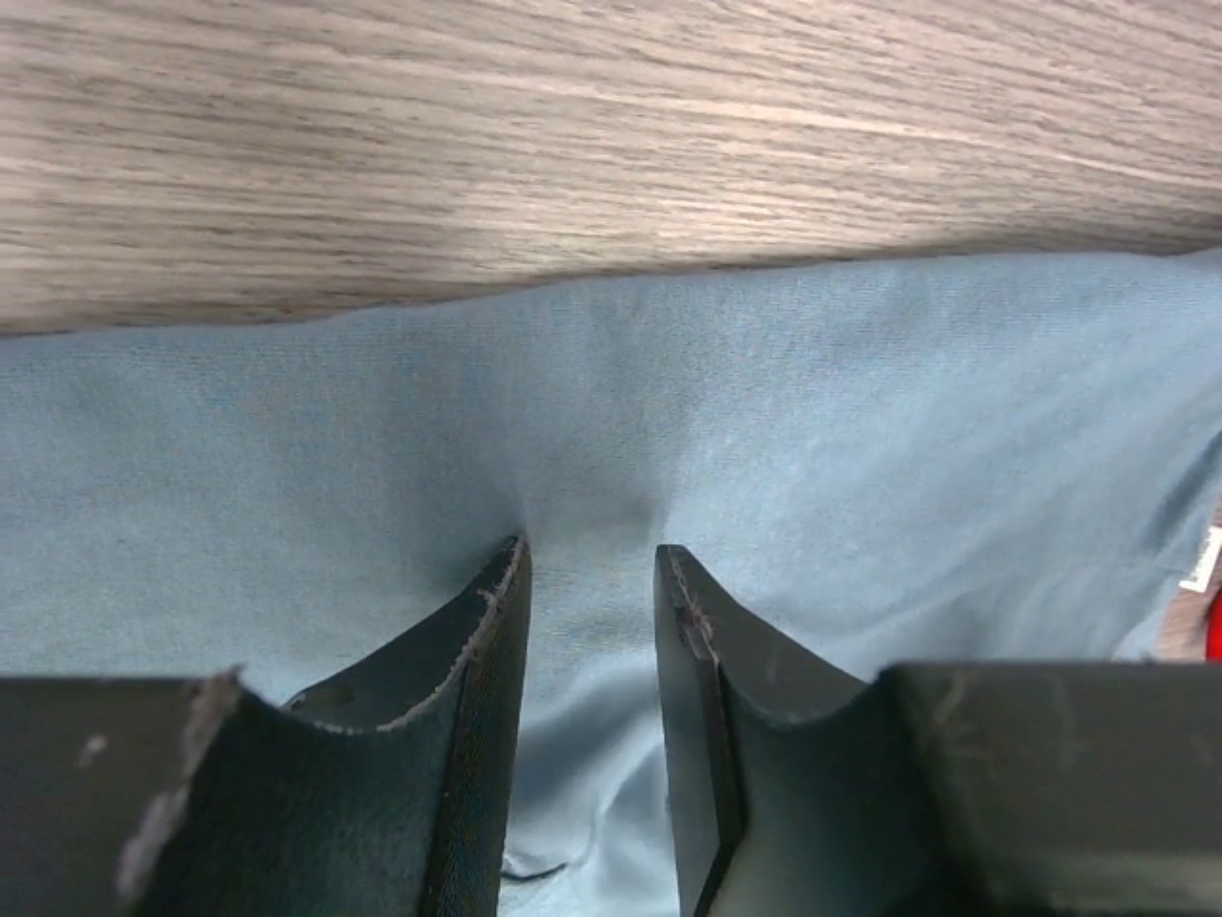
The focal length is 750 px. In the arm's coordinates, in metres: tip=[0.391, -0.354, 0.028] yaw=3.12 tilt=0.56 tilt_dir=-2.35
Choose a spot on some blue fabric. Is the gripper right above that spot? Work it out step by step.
Blue fabric: at (951, 457)
Going straight down, the gripper lands at: (584, 538)
Error right in the image: about 0.097 m
Error up in the image: about 0.001 m
Image right, in the arm's axes = (cos(yaw), sin(yaw)) = (cos(3.12), sin(3.12)) = (-1.000, 0.022)
Image up, in the arm's axes = (-sin(yaw), cos(yaw)) = (-0.022, -1.000)
Move = error right * image right + error up * image up = 0.097 * (-1.000, 0.022) + 0.001 * (-0.022, -1.000) = (-0.097, 0.001) m
Goal = tip + move = (0.391, -0.354) + (-0.097, 0.001) = (0.294, -0.353) m
Distance to move = sqrt((-0.097)^2 + 0.001^2) = 0.097 m
Lined up (within 0.02 m)? 0.097 >= 0.02, so no
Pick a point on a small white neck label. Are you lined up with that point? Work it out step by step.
Small white neck label: at (1190, 583)
Going straight down, the gripper lands at: (584, 538)
Error right in the image: about 0.241 m
Error up in the image: about -0.080 m
Image right, in the arm's axes = (cos(yaw), sin(yaw)) = (cos(3.12), sin(3.12)) = (-1.000, 0.022)
Image up, in the arm's axes = (-sin(yaw), cos(yaw)) = (-0.022, -1.000)
Move = error right * image right + error up * image up = 0.241 * (-1.000, 0.022) + (-0.080) * (-0.022, -1.000) = (-0.239, 0.085) m
Goal = tip + move = (0.391, -0.354) + (-0.239, 0.085) = (0.152, -0.269) m
Distance to move = sqrt((-0.239)^2 + 0.085^2) = 0.254 m
Lined up (within 0.02 m)? 0.254 >= 0.02, so no
